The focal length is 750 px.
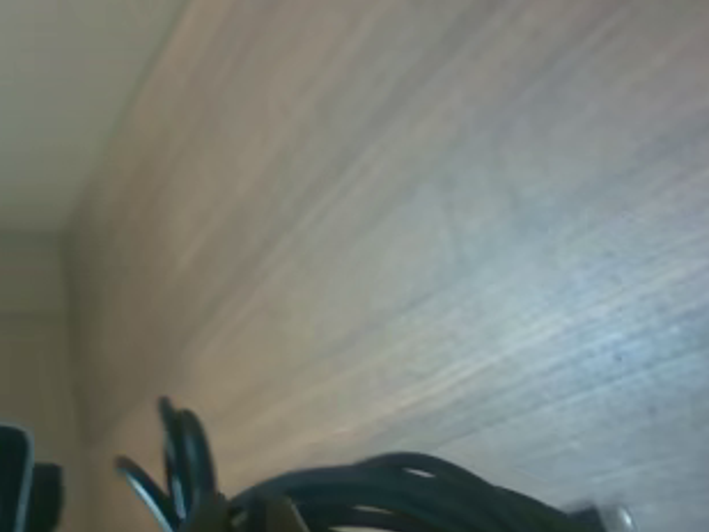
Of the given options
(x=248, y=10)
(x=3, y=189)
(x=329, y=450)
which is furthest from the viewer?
(x=3, y=189)

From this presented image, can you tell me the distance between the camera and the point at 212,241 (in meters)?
0.565

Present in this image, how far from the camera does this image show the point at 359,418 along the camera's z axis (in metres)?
0.416

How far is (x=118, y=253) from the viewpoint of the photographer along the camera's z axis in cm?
73.6

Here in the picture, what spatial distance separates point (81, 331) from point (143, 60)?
0.343 metres

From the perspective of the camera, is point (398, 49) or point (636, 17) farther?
point (398, 49)

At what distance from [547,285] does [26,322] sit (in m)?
0.690

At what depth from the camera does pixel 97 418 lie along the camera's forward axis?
78.3 centimetres

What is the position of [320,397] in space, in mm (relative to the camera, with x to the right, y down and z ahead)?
(-22, 78, 445)

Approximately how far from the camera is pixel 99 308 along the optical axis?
781mm

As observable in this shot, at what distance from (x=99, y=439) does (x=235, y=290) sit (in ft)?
1.145

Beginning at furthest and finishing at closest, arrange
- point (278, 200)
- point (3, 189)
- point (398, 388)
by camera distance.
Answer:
point (3, 189)
point (278, 200)
point (398, 388)

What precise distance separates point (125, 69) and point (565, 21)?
18.38 inches

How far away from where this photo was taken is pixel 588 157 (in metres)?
0.303

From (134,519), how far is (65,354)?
243 millimetres

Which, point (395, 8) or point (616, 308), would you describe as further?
point (395, 8)

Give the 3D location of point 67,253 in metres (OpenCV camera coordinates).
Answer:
(-0.353, -0.015, 0.877)

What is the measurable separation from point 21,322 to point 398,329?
1.959ft

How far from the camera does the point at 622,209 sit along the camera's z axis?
0.954 feet

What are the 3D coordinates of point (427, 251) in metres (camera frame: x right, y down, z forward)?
(0.035, -0.007, 0.374)

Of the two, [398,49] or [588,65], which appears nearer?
[588,65]

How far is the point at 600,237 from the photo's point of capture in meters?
0.299

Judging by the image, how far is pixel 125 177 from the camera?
720 millimetres
